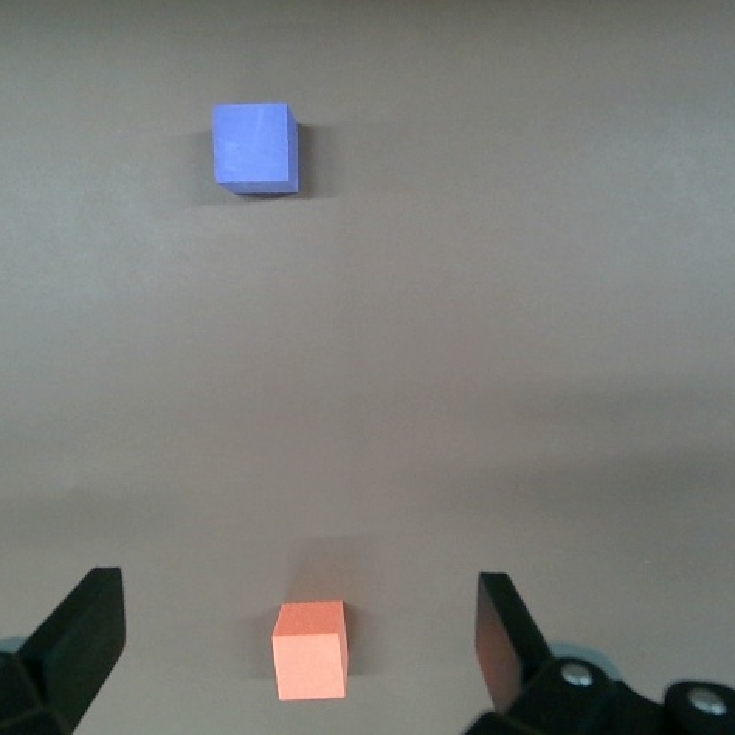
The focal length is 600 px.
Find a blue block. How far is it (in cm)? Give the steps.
Pixel: (256, 137)
Edges: (254, 105), (257, 193)
Size in the image = sqrt((257 - 254)^2 + (193 - 105)^2) = 88 px
Actual size ≈ 6.8 cm
Depth = focal length * actual size / size in the image = 600 * 6.8 / 88 = 46.4 cm
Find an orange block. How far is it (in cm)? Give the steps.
Pixel: (307, 638)
Edges: (273, 653), (346, 648)
Size in the image = sqrt((346 - 273)^2 + (653 - 648)^2) = 73 px
Actual size ≈ 6.5 cm
Depth = focal length * actual size / size in the image = 600 * 6.5 / 73 = 53.4 cm
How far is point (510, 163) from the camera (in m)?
0.520
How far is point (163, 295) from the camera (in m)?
0.549
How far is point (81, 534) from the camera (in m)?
0.585
